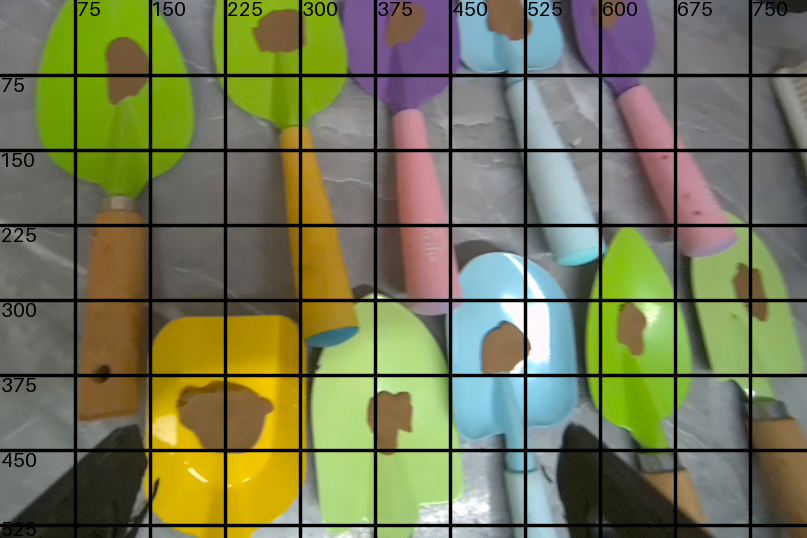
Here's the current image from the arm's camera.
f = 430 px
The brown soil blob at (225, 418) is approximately 0.040 m in width.
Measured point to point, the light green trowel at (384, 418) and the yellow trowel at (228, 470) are 0.075 m apart.
